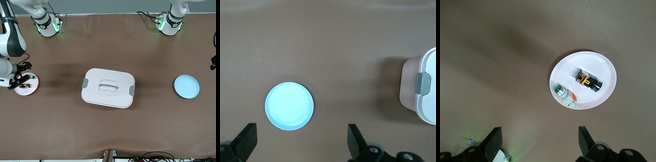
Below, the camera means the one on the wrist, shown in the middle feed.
Q1. Still short of the blue plate @ (289, 105) after the jaws advance 20 cm straight ahead? (Y/N)
A1. Y

Q2. The blue plate @ (289, 105), left or right of the fingertips, and how much? Measure in cm.
A2. 7.7 cm left

